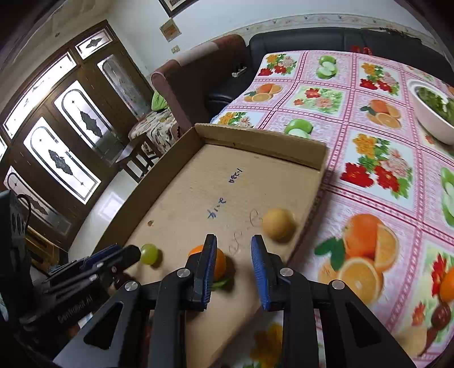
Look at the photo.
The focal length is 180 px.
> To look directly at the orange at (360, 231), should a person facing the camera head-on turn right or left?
left
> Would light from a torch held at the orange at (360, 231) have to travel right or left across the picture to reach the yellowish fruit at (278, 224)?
left
